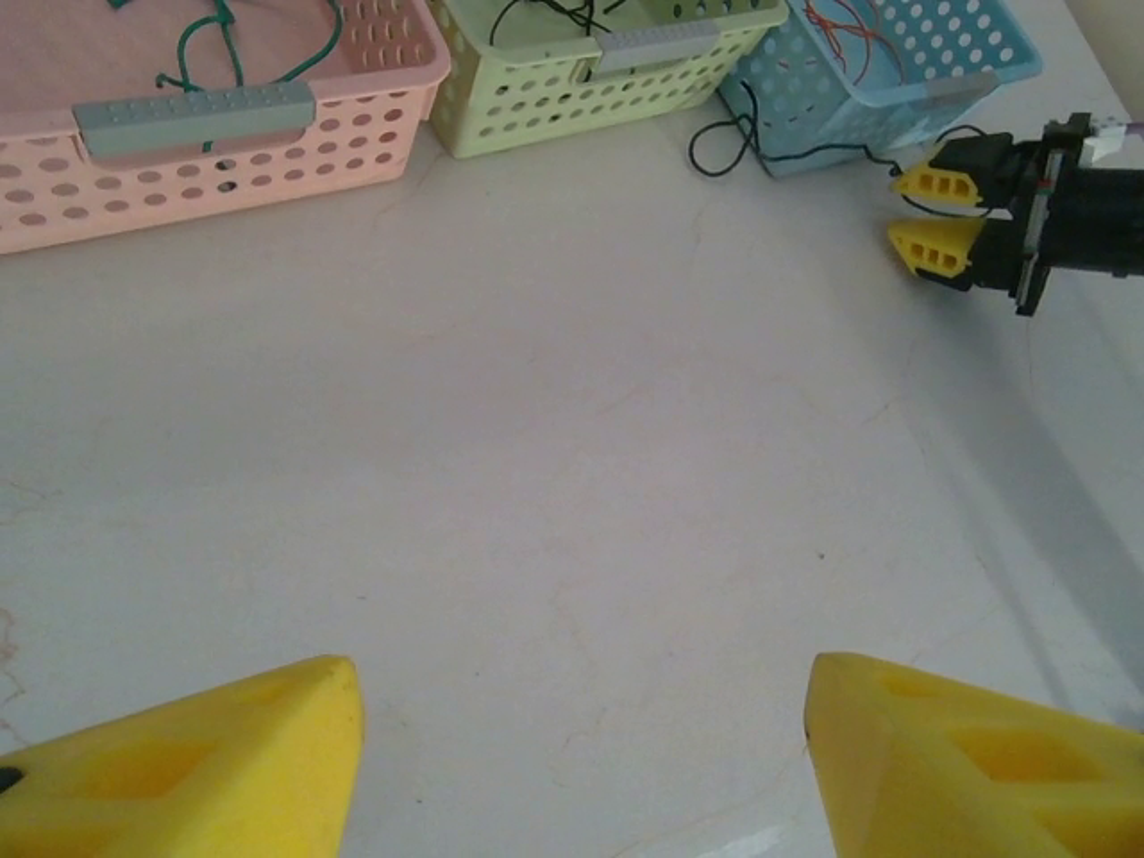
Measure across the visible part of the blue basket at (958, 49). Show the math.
Physical size ≈ 20.7 cm
Edge pixels: (728, 77), (1028, 77)
Size in pixels = 1028 − 728 = 300 px
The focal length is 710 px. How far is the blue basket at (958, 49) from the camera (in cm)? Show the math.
Depth = focal length × physical size ÷ size in pixels = 710 × 20.7 ÷ 300 = 49.0 cm
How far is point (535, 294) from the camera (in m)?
0.371
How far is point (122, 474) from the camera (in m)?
0.276
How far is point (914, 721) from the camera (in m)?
0.071
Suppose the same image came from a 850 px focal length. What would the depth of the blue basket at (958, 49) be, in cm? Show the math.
Depth = focal length × physical size ÷ size in pixels = 850 × 20.7 ÷ 300 = 58.6 cm
